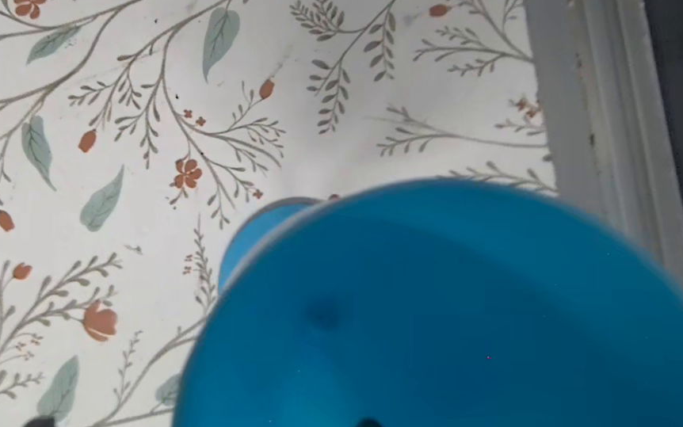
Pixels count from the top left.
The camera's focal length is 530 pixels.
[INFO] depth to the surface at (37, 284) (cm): 22.5
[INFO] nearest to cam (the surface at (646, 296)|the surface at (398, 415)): surface at (646, 296)
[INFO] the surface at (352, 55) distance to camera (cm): 25.4
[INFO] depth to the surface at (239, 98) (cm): 24.3
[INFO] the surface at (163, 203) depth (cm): 23.6
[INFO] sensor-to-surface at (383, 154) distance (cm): 25.7
